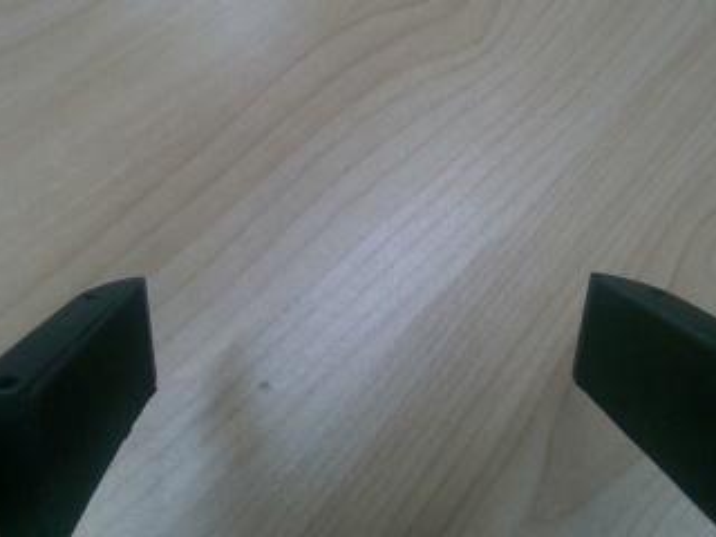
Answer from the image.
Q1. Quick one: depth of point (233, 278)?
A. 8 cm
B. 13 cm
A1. B. 13 cm

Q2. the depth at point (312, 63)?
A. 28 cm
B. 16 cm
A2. B. 16 cm

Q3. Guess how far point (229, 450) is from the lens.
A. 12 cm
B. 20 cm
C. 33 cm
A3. A. 12 cm

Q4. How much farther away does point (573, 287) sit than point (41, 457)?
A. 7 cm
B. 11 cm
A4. A. 7 cm

